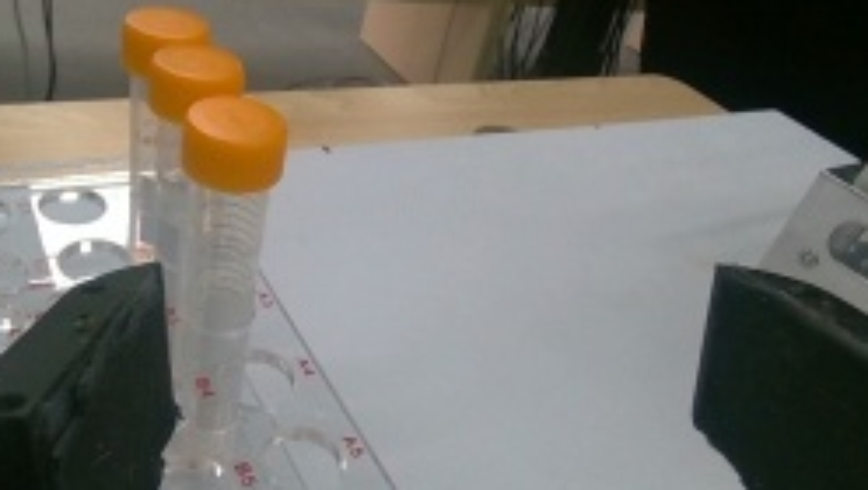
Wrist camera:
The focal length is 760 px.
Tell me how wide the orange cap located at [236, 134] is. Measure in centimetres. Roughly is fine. 2 cm
